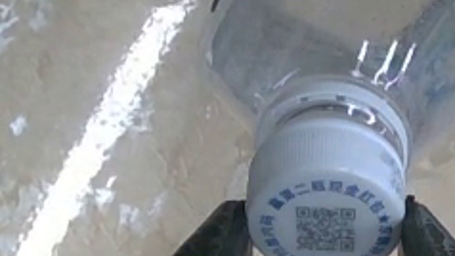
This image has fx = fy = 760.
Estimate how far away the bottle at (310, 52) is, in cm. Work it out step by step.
Real span ≈ 6.2 cm
Endpoints: (219, 0), (448, 131)
Span in the image = √((448 - 219)² + (131 - 0)²) = 264 px
Depth = focal length × real span / span in the image = 760 × 6.2 / 264 = 17.8 cm
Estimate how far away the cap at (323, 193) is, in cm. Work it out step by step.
Real span ≈ 2.7 cm
Endpoints: (247, 193), (404, 193)
Span in the image = 404 - 247 = 157 px
Depth = focal length × real span / span in the image = 760 × 2.7 / 157 = 13.1 cm
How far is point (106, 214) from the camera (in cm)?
37.9
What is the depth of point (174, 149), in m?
0.382
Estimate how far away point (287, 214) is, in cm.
13.2
